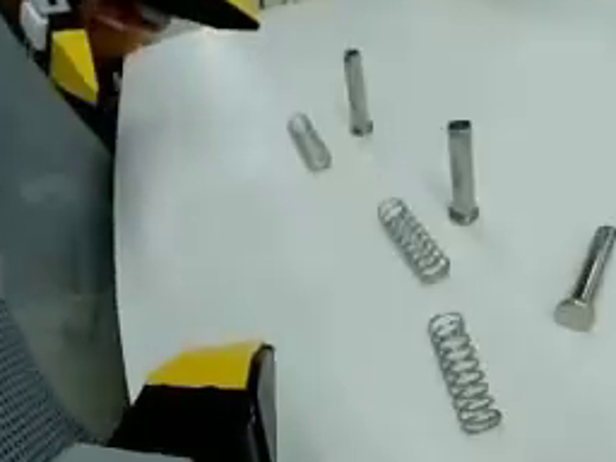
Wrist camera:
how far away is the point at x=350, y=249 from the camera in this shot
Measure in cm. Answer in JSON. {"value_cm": 26.9}
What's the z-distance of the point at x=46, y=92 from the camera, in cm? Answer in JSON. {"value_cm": 35.4}
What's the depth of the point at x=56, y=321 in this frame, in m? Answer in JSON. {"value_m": 0.270}
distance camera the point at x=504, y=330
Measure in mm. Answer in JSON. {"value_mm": 207}
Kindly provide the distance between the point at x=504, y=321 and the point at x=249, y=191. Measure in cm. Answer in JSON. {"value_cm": 18.1}
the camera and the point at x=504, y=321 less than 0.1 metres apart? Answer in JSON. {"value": false}
